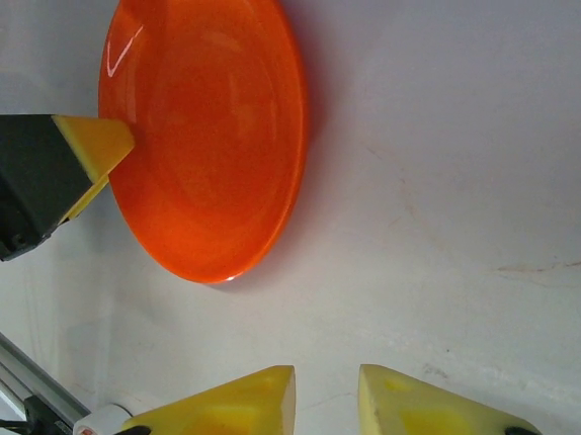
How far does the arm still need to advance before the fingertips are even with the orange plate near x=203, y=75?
Roughly 5.4 inches ahead of the tips.
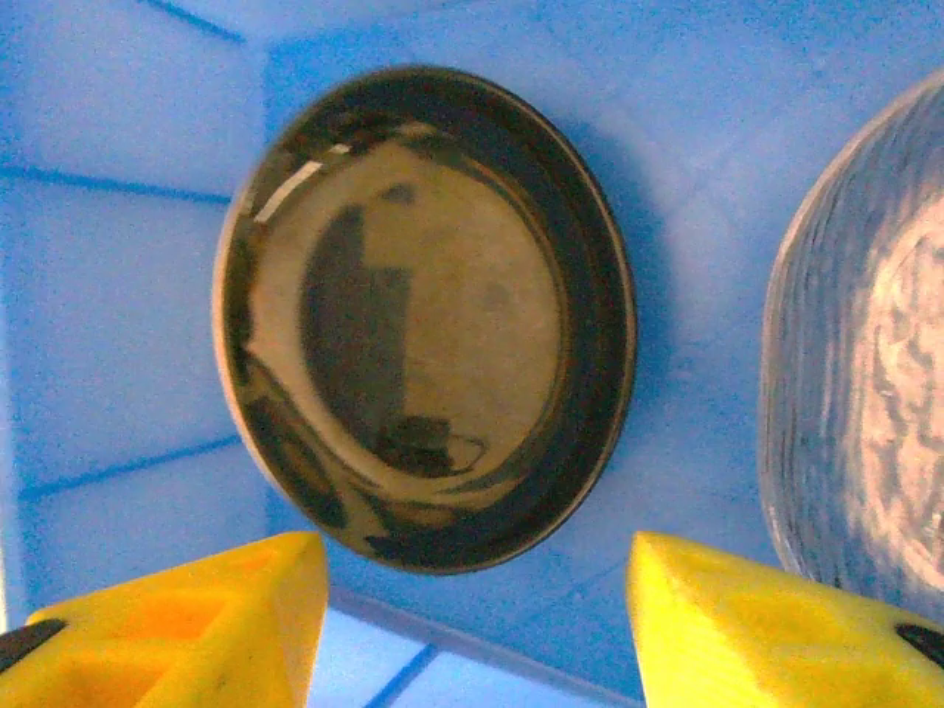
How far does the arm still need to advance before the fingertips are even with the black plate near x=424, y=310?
Roughly 4.0 inches ahead of the tips.
